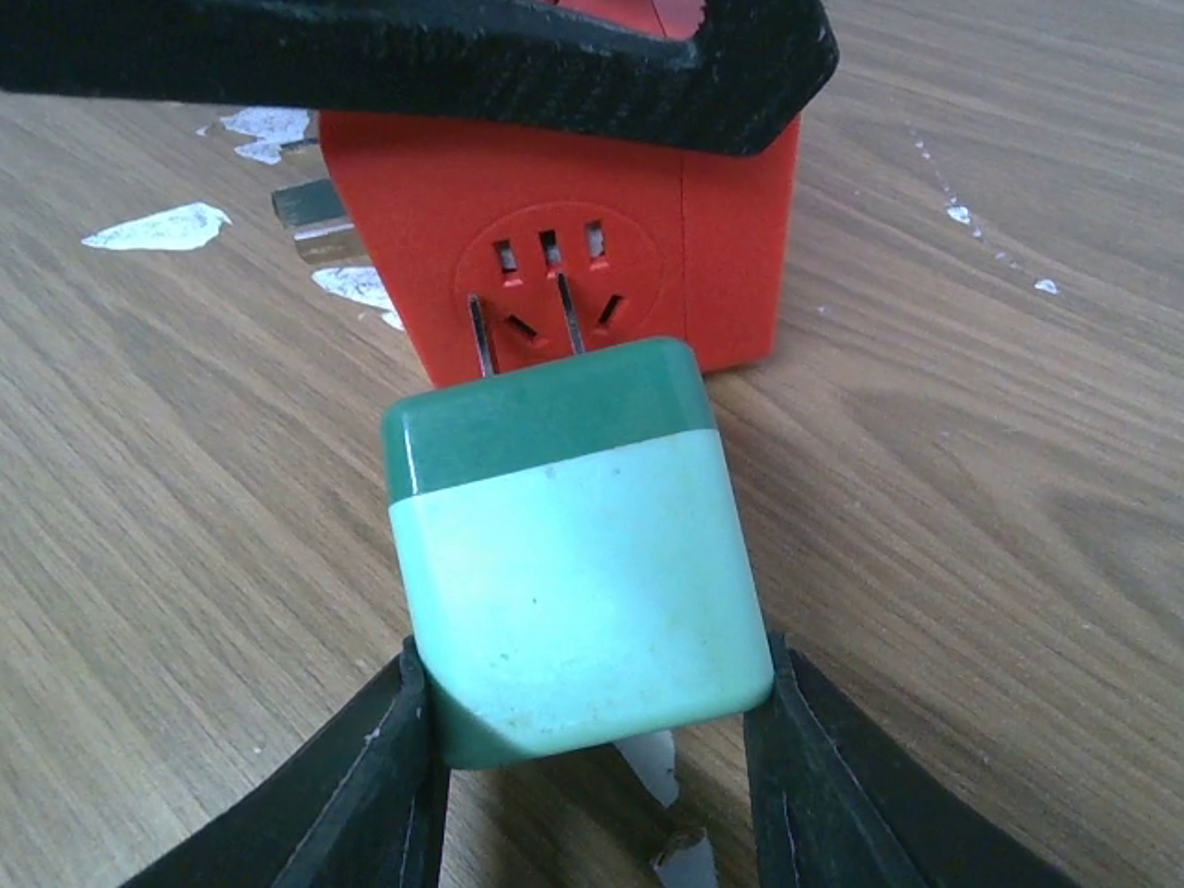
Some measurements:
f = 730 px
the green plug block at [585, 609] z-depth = 80mm
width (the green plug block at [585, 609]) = 39mm
